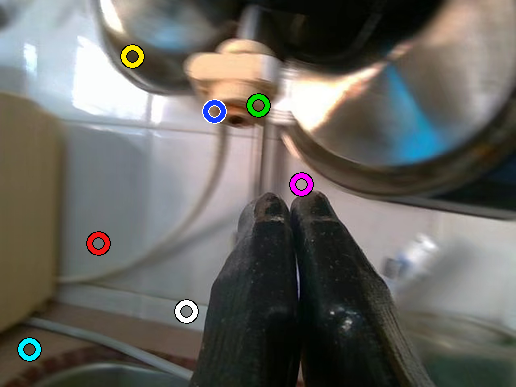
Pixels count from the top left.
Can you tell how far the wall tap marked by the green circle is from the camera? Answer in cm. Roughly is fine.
Somewhere near 21 centimetres.
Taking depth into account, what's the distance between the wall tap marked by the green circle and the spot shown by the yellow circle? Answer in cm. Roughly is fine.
About 20 centimetres apart.
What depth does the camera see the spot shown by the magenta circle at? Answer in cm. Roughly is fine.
41 centimetres, roughly.
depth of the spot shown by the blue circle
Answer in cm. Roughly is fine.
22 centimetres or so.
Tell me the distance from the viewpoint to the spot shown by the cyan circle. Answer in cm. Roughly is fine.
Looks like 37 centimetres.
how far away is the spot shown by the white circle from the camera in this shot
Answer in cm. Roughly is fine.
Roughly 45 centimetres from the viewpoint.
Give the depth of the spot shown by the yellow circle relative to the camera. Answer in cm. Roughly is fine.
Depth: 34 centimetres.
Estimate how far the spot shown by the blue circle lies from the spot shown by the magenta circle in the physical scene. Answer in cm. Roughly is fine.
Approximately 21 centimetres.
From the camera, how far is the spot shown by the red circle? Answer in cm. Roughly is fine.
About 47 centimetres.
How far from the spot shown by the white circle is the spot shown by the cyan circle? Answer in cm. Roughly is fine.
Roughly 18 centimetres.
